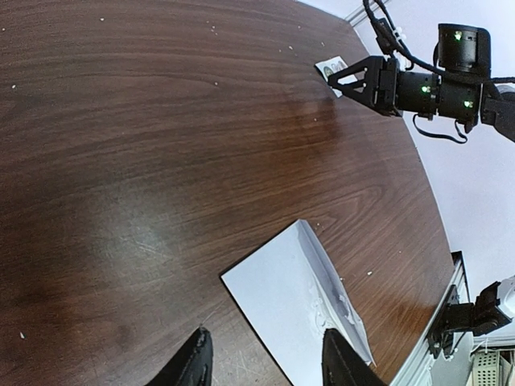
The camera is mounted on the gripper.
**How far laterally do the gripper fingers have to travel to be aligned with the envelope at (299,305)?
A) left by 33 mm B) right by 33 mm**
B

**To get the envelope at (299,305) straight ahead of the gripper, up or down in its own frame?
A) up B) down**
B

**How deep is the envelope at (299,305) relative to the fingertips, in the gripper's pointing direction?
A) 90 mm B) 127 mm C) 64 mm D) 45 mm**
B

